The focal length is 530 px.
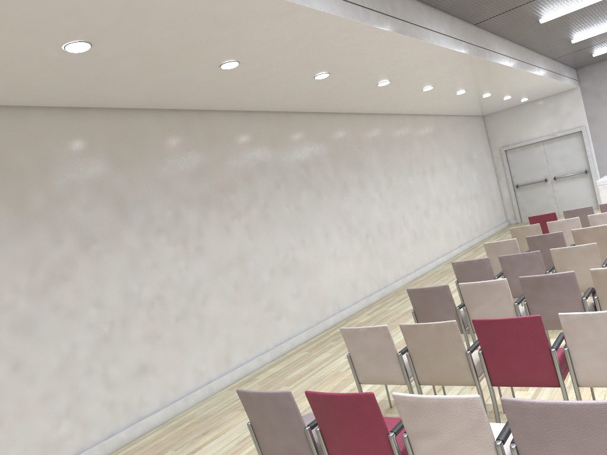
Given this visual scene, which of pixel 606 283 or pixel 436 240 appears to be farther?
pixel 436 240

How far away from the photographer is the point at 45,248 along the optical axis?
5.08 meters

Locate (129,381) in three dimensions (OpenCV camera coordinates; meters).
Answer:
(-1.83, 1.62, 5.53)

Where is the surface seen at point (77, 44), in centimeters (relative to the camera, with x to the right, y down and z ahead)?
(-170, -138, 394)

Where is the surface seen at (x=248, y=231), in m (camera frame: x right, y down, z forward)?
(-0.76, 0.06, 7.32)

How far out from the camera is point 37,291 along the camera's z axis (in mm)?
4952

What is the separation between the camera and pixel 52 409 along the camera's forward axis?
4877 millimetres

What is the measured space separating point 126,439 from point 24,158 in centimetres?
297

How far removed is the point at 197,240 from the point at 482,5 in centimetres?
487

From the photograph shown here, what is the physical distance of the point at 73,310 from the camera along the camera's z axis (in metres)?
5.19

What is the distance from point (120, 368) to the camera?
5.48m

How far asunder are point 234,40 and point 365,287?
574 centimetres

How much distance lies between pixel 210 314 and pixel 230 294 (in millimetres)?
432

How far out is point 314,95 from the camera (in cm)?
767

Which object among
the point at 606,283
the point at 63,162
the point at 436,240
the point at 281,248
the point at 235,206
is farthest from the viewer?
the point at 436,240

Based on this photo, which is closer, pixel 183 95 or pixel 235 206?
pixel 183 95

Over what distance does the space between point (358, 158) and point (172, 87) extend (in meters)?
4.99

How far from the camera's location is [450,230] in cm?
1286

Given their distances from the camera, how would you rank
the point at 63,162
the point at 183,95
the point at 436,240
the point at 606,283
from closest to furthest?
the point at 606,283
the point at 63,162
the point at 183,95
the point at 436,240

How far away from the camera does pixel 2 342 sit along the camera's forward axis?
4.64 m

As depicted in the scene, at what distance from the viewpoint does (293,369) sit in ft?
21.3

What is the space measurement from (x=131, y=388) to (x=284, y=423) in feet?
9.88

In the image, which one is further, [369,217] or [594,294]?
[369,217]
